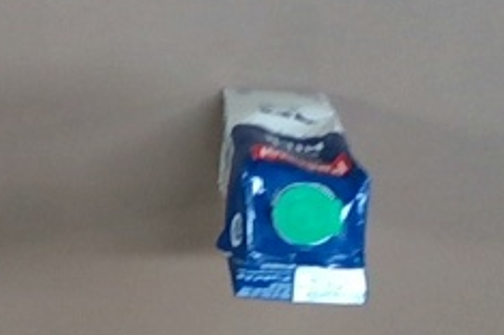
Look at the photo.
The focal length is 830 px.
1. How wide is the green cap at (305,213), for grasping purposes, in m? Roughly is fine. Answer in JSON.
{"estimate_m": 0.04}
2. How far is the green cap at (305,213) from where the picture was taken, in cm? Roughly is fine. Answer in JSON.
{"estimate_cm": 43}
